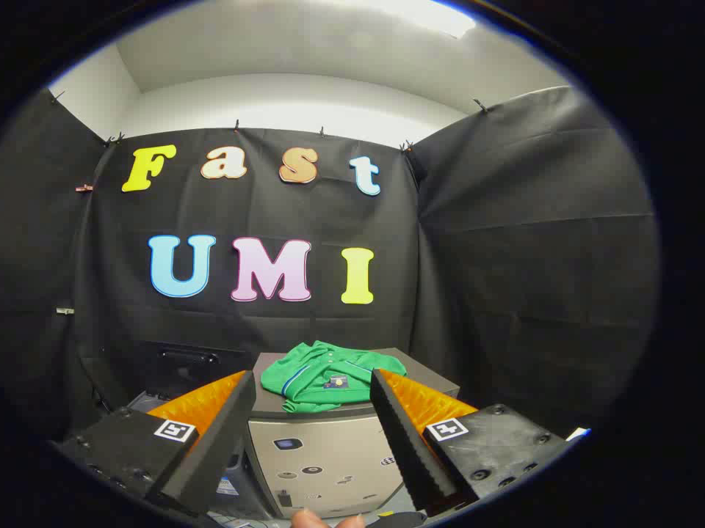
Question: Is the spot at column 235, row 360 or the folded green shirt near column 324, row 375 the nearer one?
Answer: folded green shirt near column 324, row 375

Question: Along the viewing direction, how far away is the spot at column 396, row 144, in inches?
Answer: 52.3

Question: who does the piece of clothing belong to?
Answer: i can't tell who owns it from a photo.

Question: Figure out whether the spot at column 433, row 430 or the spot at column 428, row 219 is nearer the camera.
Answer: spot at column 433, row 430

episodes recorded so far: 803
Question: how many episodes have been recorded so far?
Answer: 803 episodes

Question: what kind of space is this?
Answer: it's an indoor area closed off with black cloth hung around the sides, under a pale ceiling.

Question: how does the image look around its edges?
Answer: dark and rounded, like a fisheye view

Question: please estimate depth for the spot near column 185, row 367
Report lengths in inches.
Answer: 18.7

